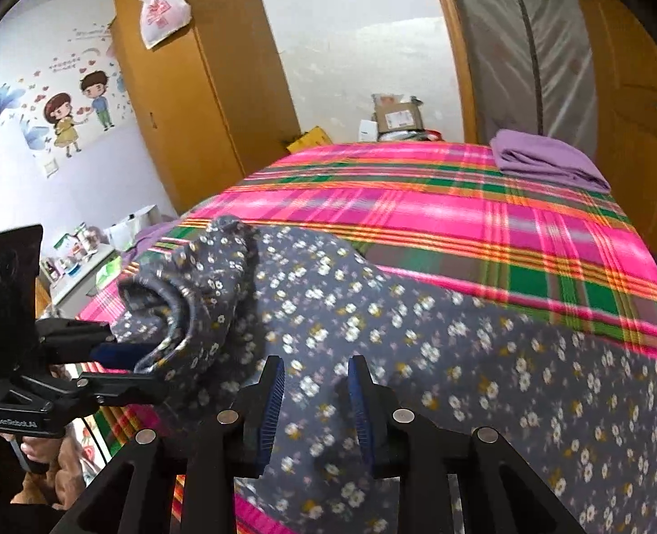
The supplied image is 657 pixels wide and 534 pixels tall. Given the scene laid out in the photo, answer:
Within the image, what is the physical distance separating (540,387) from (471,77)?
4.601 feet

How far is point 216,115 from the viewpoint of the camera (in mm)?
1079

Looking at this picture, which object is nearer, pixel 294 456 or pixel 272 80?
pixel 294 456

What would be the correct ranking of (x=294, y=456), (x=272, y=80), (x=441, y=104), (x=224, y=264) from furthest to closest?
1. (x=272, y=80)
2. (x=441, y=104)
3. (x=224, y=264)
4. (x=294, y=456)

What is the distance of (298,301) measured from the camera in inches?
8.60

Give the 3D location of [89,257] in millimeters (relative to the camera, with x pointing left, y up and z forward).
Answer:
(1189, 78, 1009)

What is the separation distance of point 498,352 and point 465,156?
0.46m

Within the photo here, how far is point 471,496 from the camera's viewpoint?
4.5 centimetres

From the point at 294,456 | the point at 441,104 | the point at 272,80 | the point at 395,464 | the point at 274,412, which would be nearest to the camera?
the point at 395,464

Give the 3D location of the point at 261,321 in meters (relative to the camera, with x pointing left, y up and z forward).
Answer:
(0.053, -0.043, 0.212)

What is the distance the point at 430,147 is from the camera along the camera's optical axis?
539 millimetres

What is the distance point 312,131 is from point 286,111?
211 millimetres

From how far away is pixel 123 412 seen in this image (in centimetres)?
16.5

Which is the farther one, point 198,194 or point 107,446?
point 198,194

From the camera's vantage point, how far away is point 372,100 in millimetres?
1268

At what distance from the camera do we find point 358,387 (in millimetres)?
94

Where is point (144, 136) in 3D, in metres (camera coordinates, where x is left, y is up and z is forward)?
(1.161, 0.869, 1.362)

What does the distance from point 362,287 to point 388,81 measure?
4.535 ft

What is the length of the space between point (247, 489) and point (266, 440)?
7.9cm

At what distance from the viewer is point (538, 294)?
0.18 meters

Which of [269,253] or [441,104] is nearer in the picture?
[269,253]

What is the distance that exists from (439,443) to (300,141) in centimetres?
157.8

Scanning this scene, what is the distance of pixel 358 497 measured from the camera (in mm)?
98
